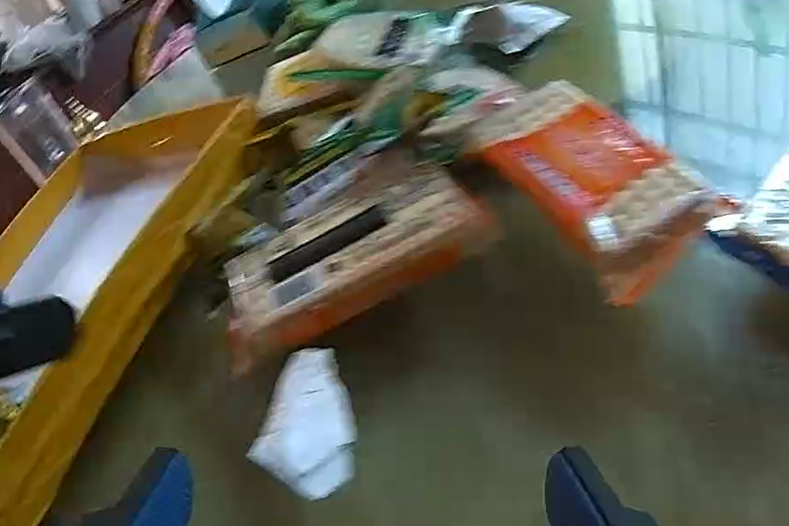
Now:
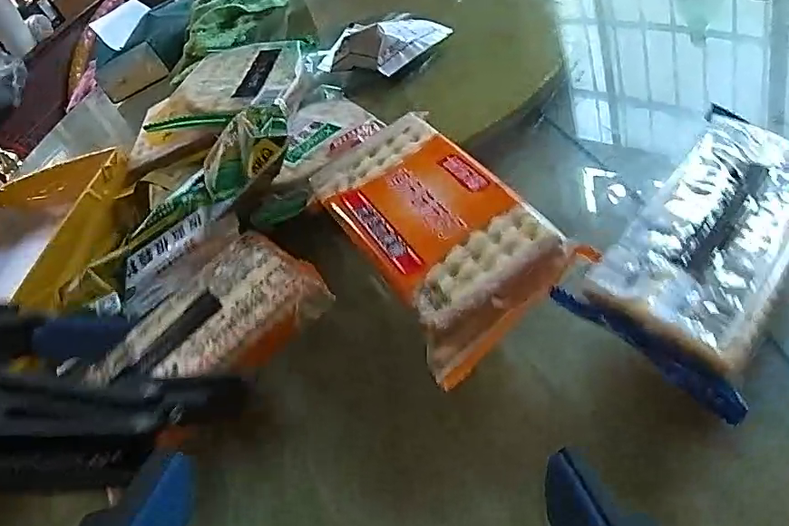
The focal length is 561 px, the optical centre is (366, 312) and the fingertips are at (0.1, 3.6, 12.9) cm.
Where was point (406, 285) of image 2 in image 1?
[577, 219]
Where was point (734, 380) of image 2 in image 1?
out of view
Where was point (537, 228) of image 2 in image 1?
[687, 180]
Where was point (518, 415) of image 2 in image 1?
[655, 352]
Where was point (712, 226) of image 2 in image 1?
out of view
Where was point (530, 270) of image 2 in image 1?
[684, 214]
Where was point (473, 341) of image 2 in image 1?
[639, 269]
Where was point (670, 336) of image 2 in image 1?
out of view
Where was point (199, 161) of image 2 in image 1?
[344, 110]
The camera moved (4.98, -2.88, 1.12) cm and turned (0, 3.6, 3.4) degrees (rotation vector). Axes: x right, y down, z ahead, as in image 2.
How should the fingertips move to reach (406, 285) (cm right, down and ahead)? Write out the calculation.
Same point in image 1: (577, 219)
Lens distortion: too large to triangulate
Estimated depth: about 18.6 cm
Right of the camera = (x - centre x) * depth / focal length = (406 - 366) * 18.6 / 561 = 1.3 cm
Down from the camera = (y - centre y) * depth / focal length = (285 - 312) * 18.6 / 561 = -0.9 cm
Offset = (right, down, depth) - fingertips = (1.3, -0.9, 18.6) - (0.1, 3.6, 12.9) = (1.2, -4.5, 5.7) cm
Between the fingers? no
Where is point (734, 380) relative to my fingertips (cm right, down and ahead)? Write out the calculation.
Same point in image 1: out of view, so can't triangulate
Estimated depth: about 12.6 cm
Right of the camera: about 9.9 cm
Down from the camera: about 1.8 cm
Offset = (right, down, depth) - fingertips = (9.9, 1.8, 12.6) - (0.1, 3.6, 12.9) = (9.8, -1.8, -0.3) cm
Between the fingers? no
